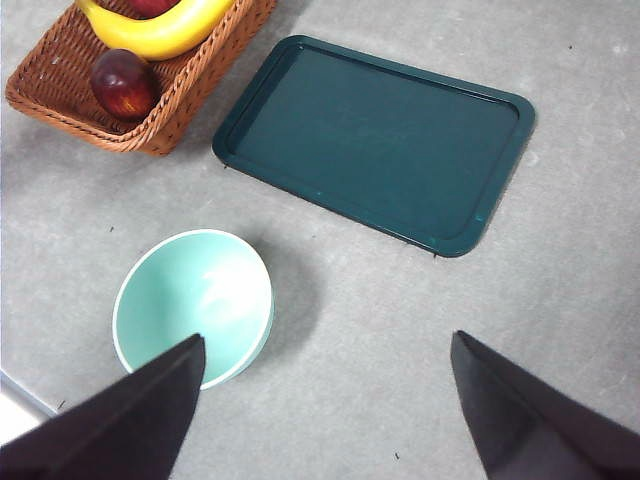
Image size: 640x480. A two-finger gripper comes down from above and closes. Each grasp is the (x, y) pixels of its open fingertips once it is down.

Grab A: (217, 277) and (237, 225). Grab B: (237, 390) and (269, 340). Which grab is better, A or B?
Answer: A

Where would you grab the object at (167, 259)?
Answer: [[213, 277], [225, 221]]

